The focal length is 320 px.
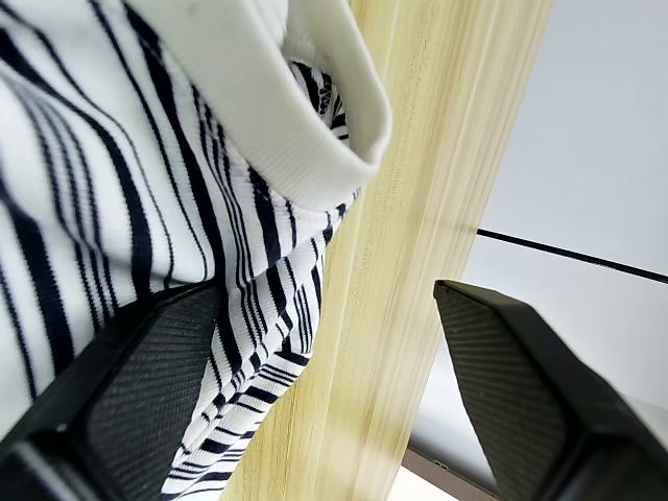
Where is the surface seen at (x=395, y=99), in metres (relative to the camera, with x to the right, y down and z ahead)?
(0.031, -0.085, 0.160)

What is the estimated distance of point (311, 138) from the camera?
0.087 metres

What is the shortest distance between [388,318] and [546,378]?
24.6 centimetres

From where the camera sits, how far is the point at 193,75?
7.0 cm

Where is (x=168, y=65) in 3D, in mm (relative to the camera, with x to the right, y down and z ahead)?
(-33, -41, 64)

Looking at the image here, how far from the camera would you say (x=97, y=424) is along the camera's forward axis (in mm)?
49

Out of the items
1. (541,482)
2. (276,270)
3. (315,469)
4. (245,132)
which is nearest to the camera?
(541,482)

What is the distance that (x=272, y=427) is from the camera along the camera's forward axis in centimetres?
16.1

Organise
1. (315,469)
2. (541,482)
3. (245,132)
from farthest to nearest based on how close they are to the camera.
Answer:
1. (315,469)
2. (245,132)
3. (541,482)

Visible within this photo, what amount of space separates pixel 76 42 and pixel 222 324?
2.79 inches

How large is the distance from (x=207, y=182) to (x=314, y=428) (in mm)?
189

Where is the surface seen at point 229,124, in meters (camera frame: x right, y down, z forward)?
(-0.027, -0.037, 0.081)

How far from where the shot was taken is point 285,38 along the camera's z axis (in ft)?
0.281

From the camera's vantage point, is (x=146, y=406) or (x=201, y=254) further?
(x=201, y=254)

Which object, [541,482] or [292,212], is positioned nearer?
[541,482]

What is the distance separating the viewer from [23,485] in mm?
43

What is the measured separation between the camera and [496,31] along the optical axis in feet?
0.982

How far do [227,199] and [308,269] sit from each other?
0.047 metres

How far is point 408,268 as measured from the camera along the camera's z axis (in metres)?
0.302

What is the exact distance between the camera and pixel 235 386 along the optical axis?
106 mm

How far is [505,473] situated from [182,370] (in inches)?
3.04

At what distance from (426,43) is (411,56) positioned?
0.020 m

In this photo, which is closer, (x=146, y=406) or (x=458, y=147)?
(x=146, y=406)
